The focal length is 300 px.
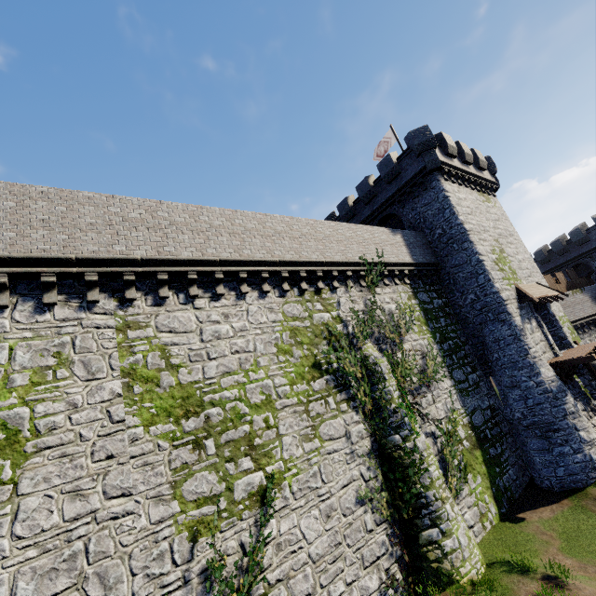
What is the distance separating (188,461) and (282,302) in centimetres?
669

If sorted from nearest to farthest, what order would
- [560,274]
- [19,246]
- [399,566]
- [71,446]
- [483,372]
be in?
[71,446]
[19,246]
[399,566]
[483,372]
[560,274]

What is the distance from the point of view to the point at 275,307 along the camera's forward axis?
41.1 ft

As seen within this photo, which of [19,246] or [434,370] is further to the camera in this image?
[434,370]

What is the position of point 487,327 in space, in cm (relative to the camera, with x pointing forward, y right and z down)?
(1850, 1176, 182)

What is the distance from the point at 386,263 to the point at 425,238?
5943 mm

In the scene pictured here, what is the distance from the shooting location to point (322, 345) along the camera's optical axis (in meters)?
13.0

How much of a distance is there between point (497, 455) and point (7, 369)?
69.9 feet

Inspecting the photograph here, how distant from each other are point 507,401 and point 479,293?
653 centimetres

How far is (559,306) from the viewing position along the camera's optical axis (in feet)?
74.7

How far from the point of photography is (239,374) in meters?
10.5

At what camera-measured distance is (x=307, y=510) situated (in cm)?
985

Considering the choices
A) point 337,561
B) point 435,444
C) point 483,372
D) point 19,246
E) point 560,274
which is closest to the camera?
point 19,246

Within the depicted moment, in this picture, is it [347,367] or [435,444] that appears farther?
[435,444]

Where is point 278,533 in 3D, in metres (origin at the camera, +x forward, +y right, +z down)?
(9.13, -0.59, 7.21)

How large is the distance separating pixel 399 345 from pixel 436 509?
6822 mm

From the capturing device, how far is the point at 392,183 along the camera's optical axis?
2286 cm

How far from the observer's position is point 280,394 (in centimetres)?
1105

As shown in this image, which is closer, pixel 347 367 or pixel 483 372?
pixel 347 367

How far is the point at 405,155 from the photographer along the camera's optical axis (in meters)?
21.7

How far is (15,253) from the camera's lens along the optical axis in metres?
8.10

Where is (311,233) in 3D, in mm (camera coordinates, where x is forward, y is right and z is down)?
(14938, 677, -3244)

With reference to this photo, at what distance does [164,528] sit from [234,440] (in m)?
2.72
